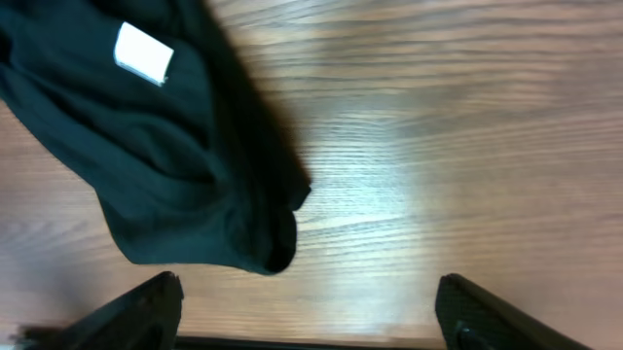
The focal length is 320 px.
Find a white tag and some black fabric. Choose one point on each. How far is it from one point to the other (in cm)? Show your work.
White tag: at (143, 54), depth ≈ 21.2 cm
Black fabric: at (178, 154), depth ≈ 23.6 cm
Gap in the image plane ≈ 6.7 cm
Depth gap = 23.6 - 21.2 = 2.4 cm
Straight-line distance = √(gap in the image plane² + depth gap²) = √(6.7² + 2.4²) = 7.1 cm
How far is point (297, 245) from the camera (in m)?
0.309
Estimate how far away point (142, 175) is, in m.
0.244
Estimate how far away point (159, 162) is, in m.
0.238
